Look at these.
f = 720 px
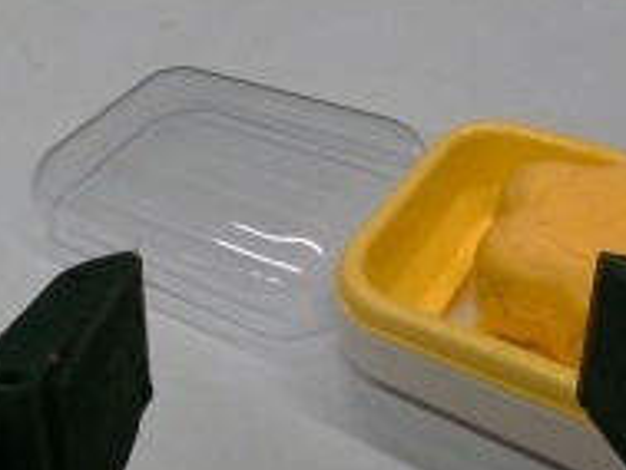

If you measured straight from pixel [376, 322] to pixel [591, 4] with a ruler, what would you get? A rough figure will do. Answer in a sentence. Pixel [376, 322] and pixel [591, 4] sit about 25 cm from each other.
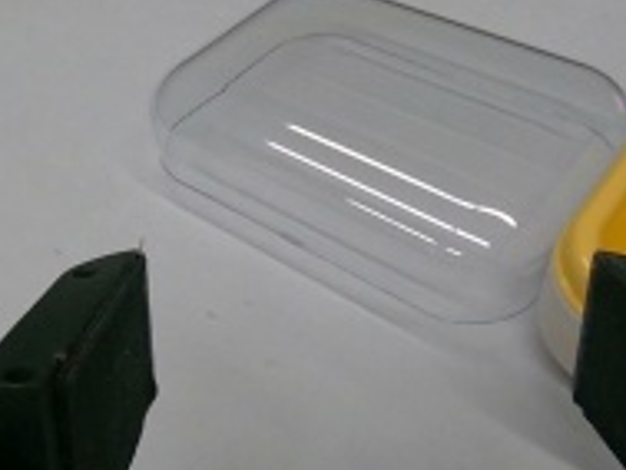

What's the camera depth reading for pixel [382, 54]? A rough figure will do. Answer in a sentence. In camera coordinates, pixel [382, 54] has a depth of 27 cm.
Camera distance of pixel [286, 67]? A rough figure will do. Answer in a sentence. Pixel [286, 67] lies at roughly 26 cm from the camera.
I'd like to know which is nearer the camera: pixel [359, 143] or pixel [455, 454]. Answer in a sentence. The nearer to the camera, of pixel [359, 143] and pixel [455, 454], is pixel [455, 454].
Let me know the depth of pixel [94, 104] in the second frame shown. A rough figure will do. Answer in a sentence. Pixel [94, 104] in the second frame shown sits 26 cm from the camera.
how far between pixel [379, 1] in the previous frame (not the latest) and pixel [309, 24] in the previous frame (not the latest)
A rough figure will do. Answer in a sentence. The distance of pixel [379, 1] in the previous frame (not the latest) from pixel [309, 24] in the previous frame (not the latest) is about 4 cm.
